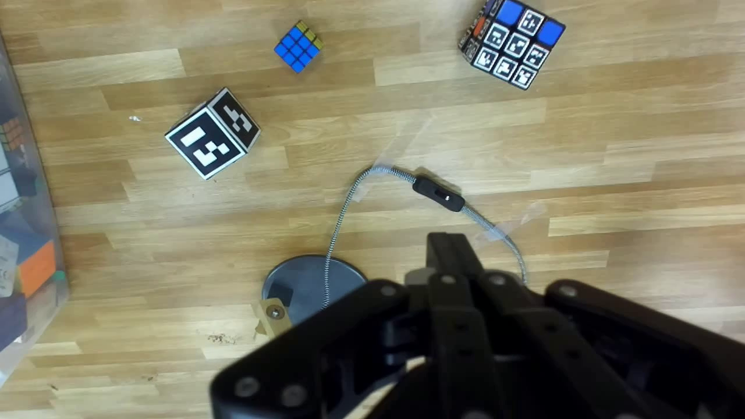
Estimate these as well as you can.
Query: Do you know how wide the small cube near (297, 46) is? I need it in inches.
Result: about 1.4 in
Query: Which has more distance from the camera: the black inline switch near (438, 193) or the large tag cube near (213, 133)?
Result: the black inline switch
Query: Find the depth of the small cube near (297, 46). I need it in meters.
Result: about 0.365 m
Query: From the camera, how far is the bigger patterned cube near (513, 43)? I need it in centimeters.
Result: about 34.0 cm
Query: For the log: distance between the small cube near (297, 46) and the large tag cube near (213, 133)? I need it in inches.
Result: about 4.2 in
